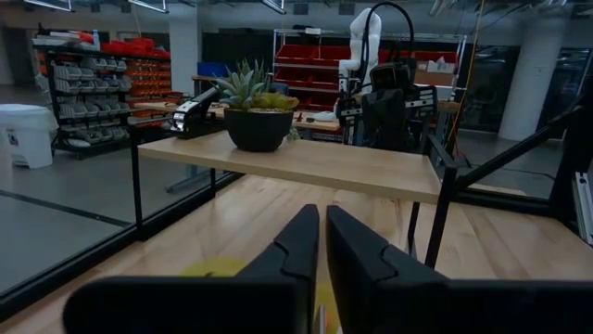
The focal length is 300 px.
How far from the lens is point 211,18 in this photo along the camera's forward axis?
4.728 metres

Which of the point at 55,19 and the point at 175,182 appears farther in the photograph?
the point at 55,19

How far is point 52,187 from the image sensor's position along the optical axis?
8.810 feet

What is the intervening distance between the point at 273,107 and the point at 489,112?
5.220m

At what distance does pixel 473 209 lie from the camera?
680mm

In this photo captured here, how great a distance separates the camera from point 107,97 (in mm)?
3878

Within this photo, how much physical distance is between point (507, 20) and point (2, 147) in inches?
250.41

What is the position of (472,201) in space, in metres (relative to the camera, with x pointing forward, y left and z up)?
(0.705, -0.410, -0.075)

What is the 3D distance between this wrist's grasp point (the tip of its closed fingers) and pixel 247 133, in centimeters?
32.2

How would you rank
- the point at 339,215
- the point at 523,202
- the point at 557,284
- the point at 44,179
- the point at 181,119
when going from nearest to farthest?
the point at 557,284, the point at 339,215, the point at 181,119, the point at 523,202, the point at 44,179

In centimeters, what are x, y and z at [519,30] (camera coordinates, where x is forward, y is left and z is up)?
(424.2, -315.5, 199.6)

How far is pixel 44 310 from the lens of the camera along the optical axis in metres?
0.313

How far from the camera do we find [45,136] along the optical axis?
3100 millimetres

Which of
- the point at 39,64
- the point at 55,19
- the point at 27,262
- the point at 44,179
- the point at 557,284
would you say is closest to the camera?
the point at 557,284

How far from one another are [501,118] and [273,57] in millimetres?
3641

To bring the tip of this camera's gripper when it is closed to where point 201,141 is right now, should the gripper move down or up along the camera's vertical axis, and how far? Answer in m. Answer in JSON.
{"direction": "up", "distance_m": 0.065}

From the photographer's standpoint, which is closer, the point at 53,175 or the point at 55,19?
the point at 53,175

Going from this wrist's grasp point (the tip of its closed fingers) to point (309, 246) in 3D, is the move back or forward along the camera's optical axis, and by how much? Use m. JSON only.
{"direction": "back", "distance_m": 0.036}

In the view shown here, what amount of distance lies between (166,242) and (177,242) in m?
0.017

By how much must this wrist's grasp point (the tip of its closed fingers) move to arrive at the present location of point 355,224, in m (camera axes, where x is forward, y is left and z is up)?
(-0.023, -0.006, 0.003)

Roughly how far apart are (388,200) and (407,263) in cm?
65.4

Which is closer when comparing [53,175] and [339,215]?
[339,215]

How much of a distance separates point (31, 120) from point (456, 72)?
4152 millimetres

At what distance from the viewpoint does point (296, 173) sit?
1.176ft

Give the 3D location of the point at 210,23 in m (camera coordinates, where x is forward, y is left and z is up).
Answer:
(4.752, 1.401, 2.328)

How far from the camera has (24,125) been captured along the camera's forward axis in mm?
2930

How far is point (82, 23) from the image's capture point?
169.53 inches
